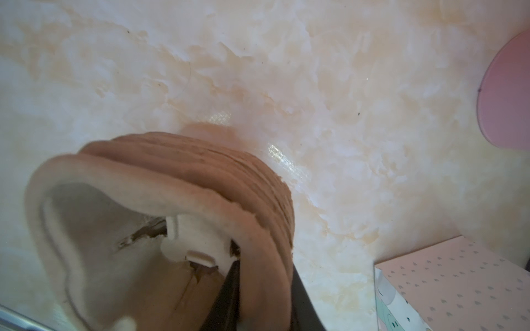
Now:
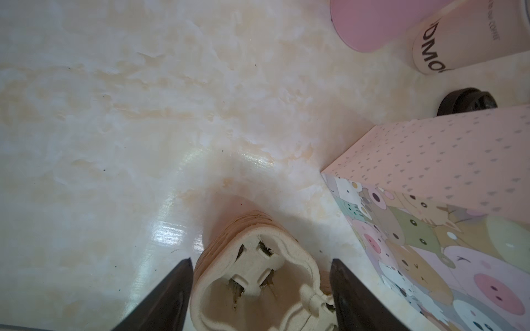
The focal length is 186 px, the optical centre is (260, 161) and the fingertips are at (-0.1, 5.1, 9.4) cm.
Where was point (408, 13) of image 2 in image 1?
out of view
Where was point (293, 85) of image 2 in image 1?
[391, 154]
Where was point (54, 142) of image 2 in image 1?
[83, 120]
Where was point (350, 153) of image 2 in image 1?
[419, 259]
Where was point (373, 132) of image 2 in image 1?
[456, 244]
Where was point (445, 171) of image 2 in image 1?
out of view
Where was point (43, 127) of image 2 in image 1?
[75, 97]
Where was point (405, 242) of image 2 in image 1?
out of view
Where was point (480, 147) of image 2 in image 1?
out of view
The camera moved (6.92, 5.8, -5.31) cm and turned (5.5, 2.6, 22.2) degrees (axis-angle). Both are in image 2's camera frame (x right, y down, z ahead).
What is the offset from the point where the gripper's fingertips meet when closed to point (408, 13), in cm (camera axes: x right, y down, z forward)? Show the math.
Same point in image 1: out of view, so can't triangulate
Depth ≈ 18.9 cm
Right of the camera ≈ 15.2 cm
Down from the camera ≈ -14.2 cm
Offset = (right, down, depth) - fingertips = (15.2, -14.2, 18.9) - (-0.1, 5.1, 9.4) = (15.3, -19.3, 9.5) cm
Would closing now pinch that exact spot? no
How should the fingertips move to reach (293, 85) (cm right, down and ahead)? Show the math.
Same point in image 1: (391, 154)
Lens distortion: small
Corrected for the turn = (391, 154) rotated by (-5.5, -2.6, -22.2) degrees = (369, 126)
Parallax in x = 369 - 293 = 76 px
Pixels from centre = 369 - 260 = 109 px
Depth = (focal length · move right - pixels from centre · move ahead) / parallax = (186 · 6.92 - 109 · (-5.31)) / 76 = (1287.12 - (-578.79)) / 76 = 1865.91 / 76 = 24.6 cm
Right of the camera ≈ 4.3 cm
Down from the camera ≈ -9.4 cm
Offset = (right, down, depth) - fingertips = (4.3, -9.4, 24.6) - (-0.1, 5.1, 9.4) = (4.4, -14.5, 15.2) cm
Would closing now pinch that exact spot? no
